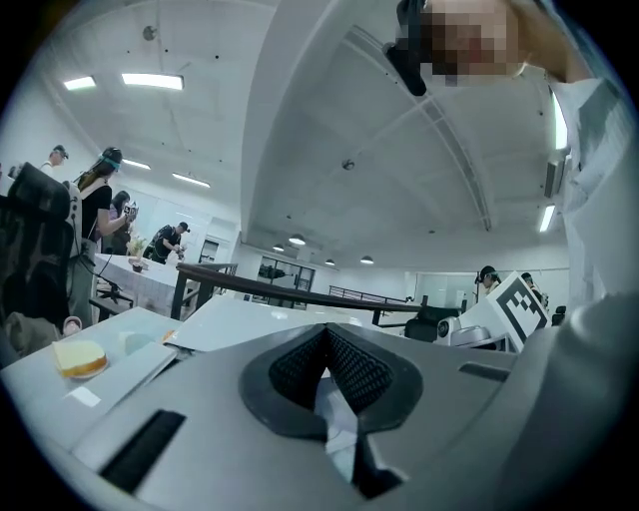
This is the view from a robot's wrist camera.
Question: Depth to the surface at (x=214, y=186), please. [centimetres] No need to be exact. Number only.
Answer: 399

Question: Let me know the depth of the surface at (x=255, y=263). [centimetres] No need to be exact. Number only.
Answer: 557

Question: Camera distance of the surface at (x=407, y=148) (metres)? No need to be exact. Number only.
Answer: 2.00

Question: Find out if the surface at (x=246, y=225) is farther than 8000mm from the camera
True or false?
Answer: False

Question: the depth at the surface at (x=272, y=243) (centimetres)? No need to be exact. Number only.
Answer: 579

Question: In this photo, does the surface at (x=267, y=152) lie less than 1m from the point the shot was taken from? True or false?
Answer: False

